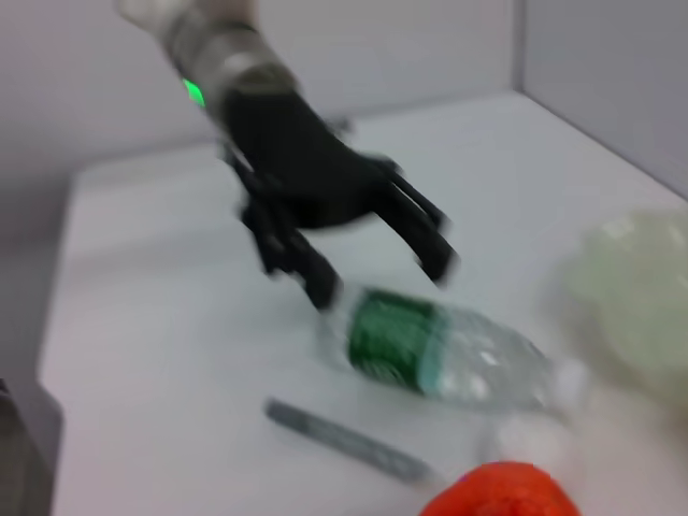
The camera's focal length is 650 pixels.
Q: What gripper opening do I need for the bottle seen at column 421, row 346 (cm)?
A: The bottle seen at column 421, row 346 measures 6.0 centimetres across.
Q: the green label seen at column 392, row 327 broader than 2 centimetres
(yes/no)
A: Yes
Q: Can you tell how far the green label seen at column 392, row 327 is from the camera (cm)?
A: In this image, the depth of the green label seen at column 392, row 327 is roughly 42.6 centimetres.
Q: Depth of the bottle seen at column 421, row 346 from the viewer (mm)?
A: The range from the camera to the bottle seen at column 421, row 346 is 416 millimetres.
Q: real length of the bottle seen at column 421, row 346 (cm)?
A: The estimate for the length of the bottle seen at column 421, row 346 is 17.6 centimetres.
